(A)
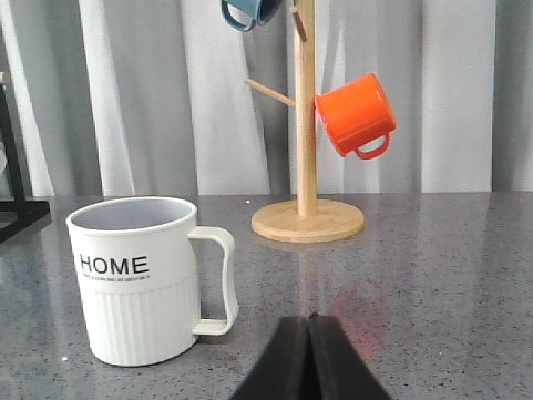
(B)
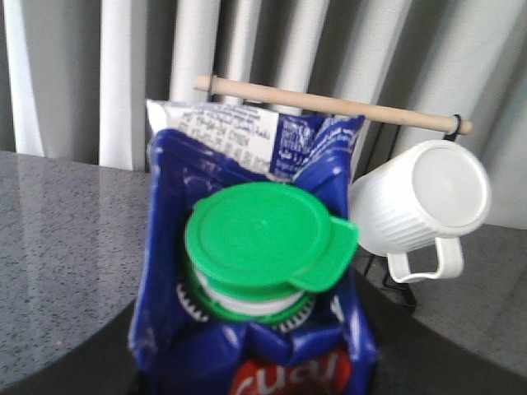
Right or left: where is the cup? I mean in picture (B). right
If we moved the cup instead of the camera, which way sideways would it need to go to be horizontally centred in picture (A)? right
